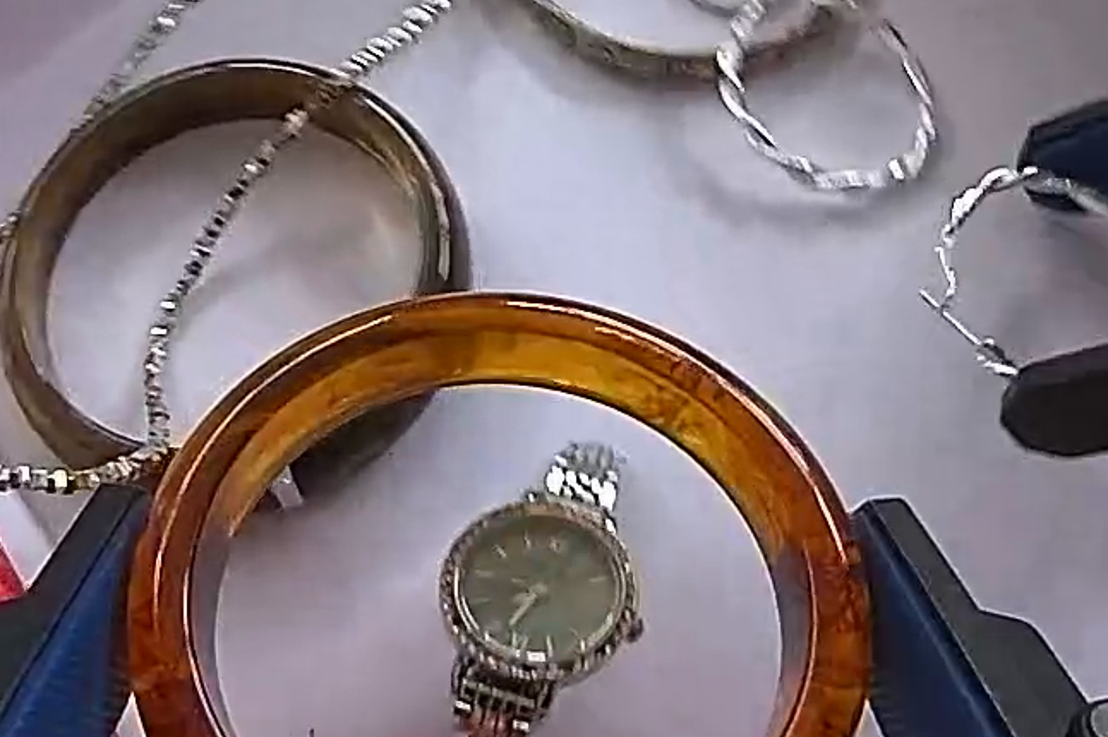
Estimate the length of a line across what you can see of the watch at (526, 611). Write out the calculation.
Real size ≈ 2.2 cm
Opposite edges: (444, 618), (639, 602)
Size in the image = √((639 − 444)² + (618 − 602)²) = 196 px
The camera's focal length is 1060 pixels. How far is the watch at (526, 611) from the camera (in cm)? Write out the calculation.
Depth = focal length × real size ÷ size in the image = 1060 × 2.2 ÷ 196 = 11.9 cm
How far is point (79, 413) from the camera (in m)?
0.143
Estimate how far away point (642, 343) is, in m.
0.116
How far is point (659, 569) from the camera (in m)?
0.133
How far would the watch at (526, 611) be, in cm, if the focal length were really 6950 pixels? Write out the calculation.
Depth = focal length × real size ÷ size in the image = 6950 × 2.2 ÷ 196 = 78.0 cm
